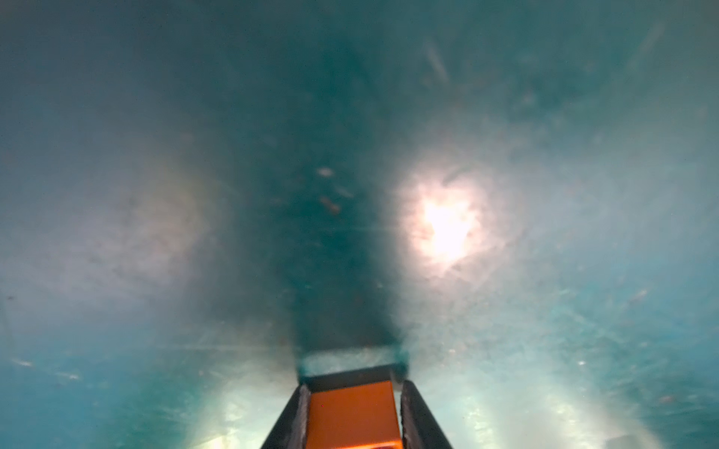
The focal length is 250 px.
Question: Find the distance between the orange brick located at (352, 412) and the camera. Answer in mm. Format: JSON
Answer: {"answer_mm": 92}

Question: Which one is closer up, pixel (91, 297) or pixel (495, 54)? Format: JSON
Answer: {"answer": "pixel (495, 54)"}

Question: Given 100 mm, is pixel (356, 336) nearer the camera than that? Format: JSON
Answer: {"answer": true}

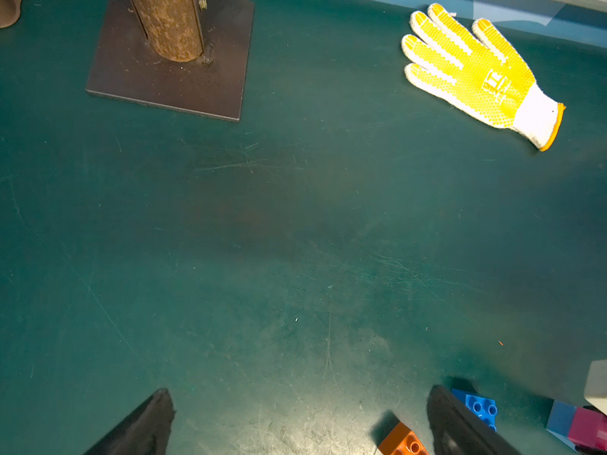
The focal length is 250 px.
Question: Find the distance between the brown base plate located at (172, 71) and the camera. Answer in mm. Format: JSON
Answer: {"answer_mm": 270}

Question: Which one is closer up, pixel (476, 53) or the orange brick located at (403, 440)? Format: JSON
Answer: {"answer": "orange brick located at (403, 440)"}

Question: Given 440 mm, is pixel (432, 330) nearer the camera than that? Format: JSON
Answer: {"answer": true}

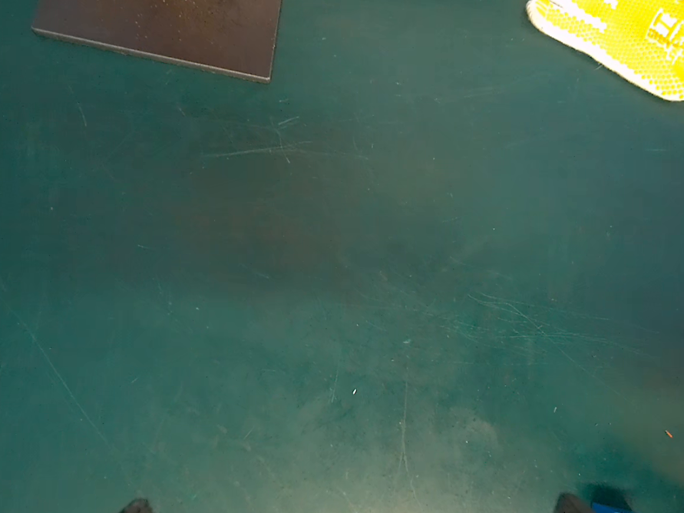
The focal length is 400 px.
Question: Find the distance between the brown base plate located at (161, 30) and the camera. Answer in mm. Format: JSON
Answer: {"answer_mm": 268}

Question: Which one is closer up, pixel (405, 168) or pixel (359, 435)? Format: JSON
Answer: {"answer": "pixel (359, 435)"}

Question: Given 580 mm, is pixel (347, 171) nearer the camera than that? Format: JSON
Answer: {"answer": true}

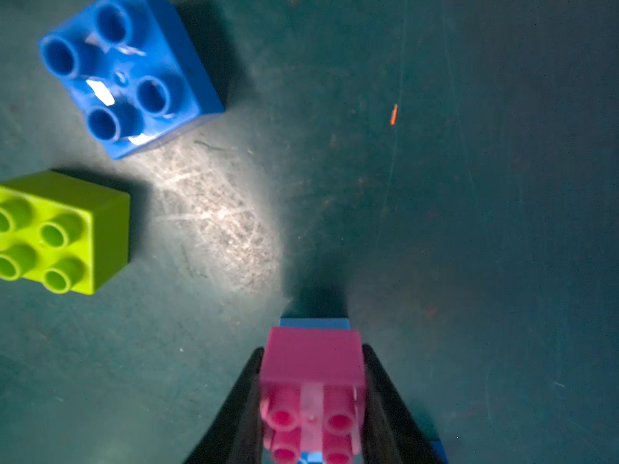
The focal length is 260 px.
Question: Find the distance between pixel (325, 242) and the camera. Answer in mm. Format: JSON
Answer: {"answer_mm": 106}

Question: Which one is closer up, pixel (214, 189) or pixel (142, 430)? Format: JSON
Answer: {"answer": "pixel (214, 189)"}

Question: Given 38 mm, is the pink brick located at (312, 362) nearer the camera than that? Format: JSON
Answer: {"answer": false}

